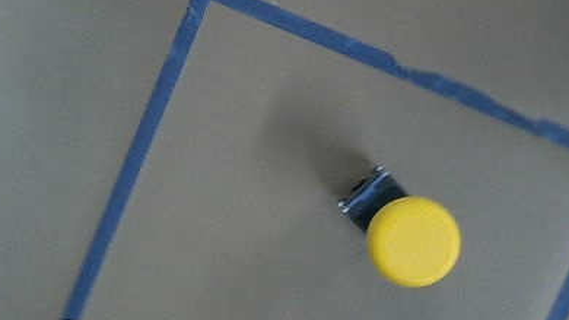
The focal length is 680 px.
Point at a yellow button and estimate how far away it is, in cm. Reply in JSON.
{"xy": [412, 237], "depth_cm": 28.4}
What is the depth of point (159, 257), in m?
0.37
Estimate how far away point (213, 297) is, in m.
0.37
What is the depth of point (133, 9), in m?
0.36
